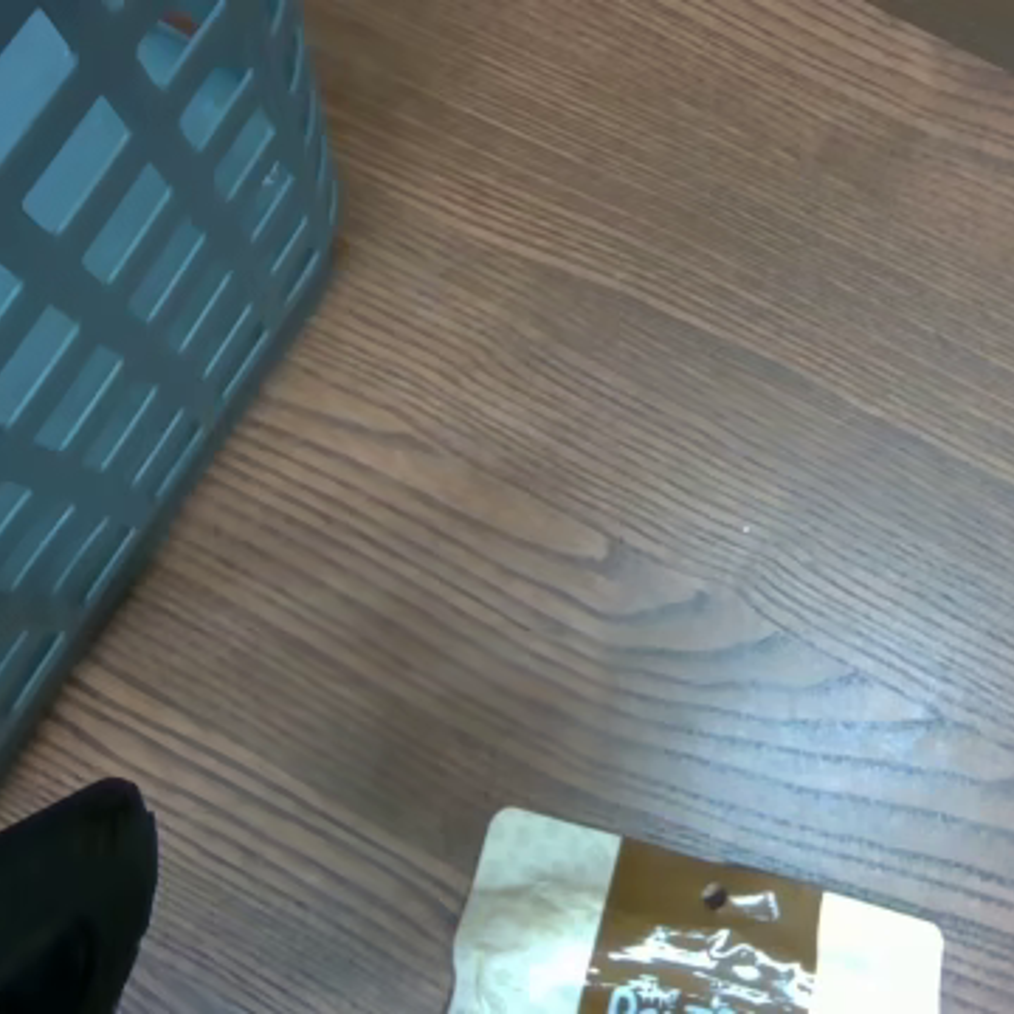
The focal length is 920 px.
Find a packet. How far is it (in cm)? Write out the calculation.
Position in the image: (615, 928)
Edge pixels: (466, 911), (891, 911)
Size in pixels = 891 - 466 = 425 px
Real size ≈ 14.1 cm
Distance = focal length · real size / size in pixels = 920 · 14.1 / 425 = 30.5 cm
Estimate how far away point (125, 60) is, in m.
0.181
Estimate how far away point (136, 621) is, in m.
0.314
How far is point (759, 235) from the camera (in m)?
0.358
